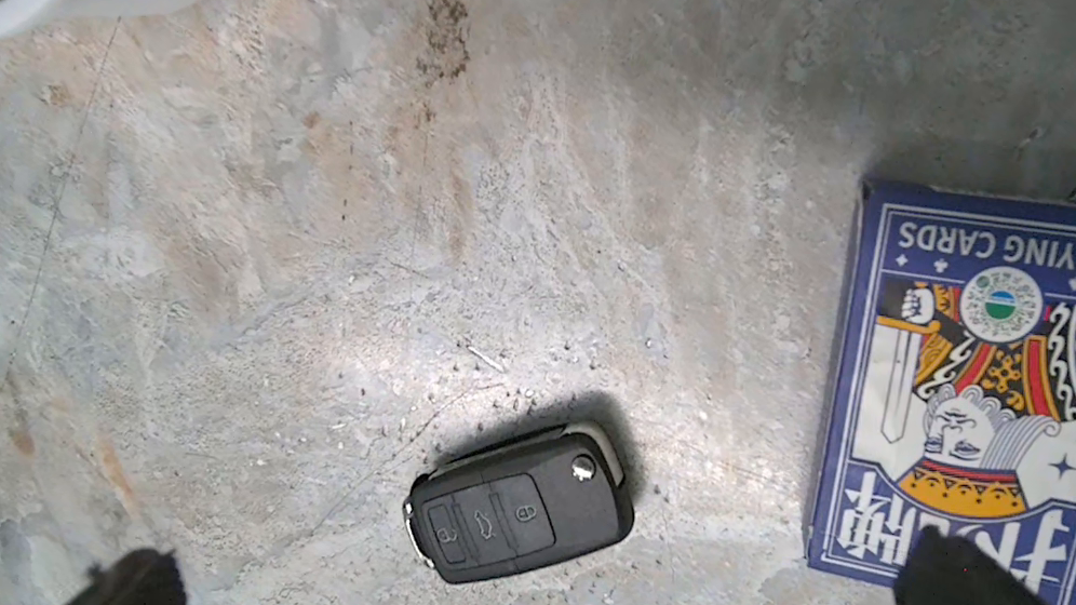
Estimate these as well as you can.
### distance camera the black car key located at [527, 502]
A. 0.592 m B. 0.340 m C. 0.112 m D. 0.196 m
D.

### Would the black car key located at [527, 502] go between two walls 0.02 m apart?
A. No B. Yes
A.

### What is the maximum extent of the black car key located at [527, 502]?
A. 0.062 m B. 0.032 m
A.

